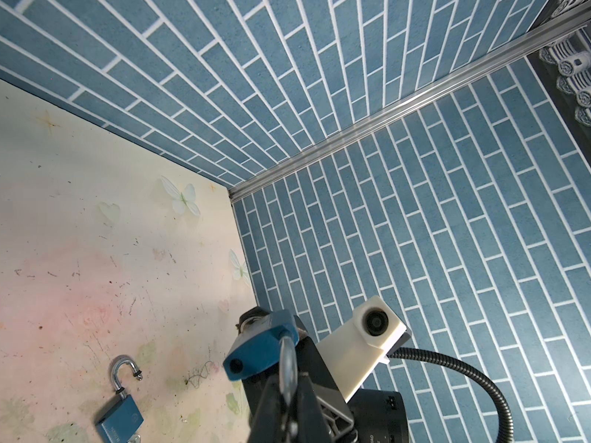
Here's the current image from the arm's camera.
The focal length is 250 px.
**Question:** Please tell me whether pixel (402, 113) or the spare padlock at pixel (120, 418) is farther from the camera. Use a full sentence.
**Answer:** Between pixel (402, 113) and the spare padlock at pixel (120, 418), the more distant from the lens is pixel (402, 113).

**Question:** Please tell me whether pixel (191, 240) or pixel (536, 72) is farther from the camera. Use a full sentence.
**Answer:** Between pixel (191, 240) and pixel (536, 72), the more distant from the lens is pixel (536, 72).

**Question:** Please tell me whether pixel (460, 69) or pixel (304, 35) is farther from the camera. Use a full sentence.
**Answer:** Between pixel (460, 69) and pixel (304, 35), the more distant from the lens is pixel (460, 69).

